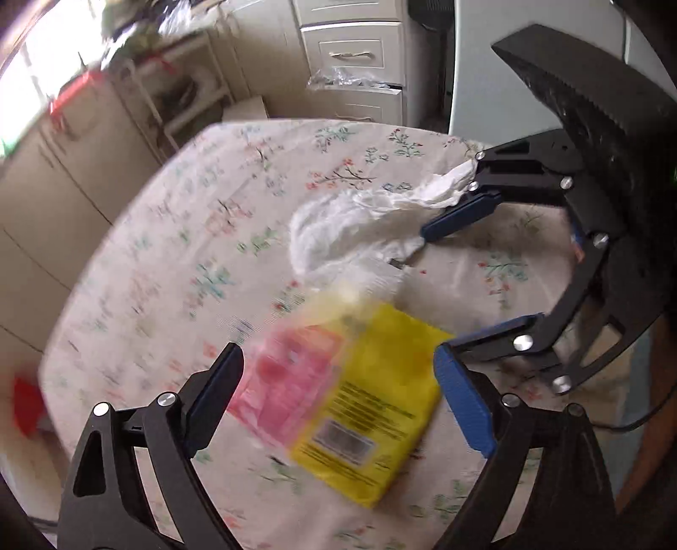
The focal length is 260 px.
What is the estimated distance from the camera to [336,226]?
18.4 centimetres

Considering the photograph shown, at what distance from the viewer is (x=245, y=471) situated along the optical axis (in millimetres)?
118

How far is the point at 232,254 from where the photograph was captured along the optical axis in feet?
0.671

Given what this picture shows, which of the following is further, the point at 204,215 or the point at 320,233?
the point at 204,215

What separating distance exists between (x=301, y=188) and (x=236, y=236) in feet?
0.242

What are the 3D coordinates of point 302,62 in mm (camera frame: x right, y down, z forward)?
(-119, -735, 671)

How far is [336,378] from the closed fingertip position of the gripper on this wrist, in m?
0.027

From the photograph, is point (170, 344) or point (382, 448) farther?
point (170, 344)

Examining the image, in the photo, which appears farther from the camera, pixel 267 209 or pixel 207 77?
pixel 207 77

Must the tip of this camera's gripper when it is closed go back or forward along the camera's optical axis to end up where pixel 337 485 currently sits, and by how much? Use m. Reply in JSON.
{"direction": "back", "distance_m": 0.022}

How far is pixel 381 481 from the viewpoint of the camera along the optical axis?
0.349ft

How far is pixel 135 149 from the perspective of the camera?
2.585ft

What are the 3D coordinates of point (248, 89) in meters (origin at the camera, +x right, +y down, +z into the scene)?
(-0.377, -0.790, 0.854)

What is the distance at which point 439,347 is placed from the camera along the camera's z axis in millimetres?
112

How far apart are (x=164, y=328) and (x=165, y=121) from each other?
3.161ft

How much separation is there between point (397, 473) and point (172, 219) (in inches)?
12.03

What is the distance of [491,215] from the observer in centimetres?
18.2

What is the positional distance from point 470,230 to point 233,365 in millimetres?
181

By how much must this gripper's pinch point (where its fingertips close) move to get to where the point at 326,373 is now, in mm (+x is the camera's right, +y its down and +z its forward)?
(-6, 23, 15)

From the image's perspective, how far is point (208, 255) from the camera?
20.9 cm

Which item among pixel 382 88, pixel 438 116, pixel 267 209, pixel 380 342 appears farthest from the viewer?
pixel 438 116

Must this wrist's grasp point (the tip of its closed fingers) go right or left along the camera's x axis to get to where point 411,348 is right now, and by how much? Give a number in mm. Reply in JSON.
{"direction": "right", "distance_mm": 44}

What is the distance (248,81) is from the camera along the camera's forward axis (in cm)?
81.8

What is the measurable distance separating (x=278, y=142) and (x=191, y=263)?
17.8 cm

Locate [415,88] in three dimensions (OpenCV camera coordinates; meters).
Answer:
(0.264, -0.628, 0.682)

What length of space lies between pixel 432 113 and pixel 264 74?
2.466 ft

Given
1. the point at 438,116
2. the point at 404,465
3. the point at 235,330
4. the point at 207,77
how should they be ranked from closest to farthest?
1. the point at 404,465
2. the point at 235,330
3. the point at 207,77
4. the point at 438,116
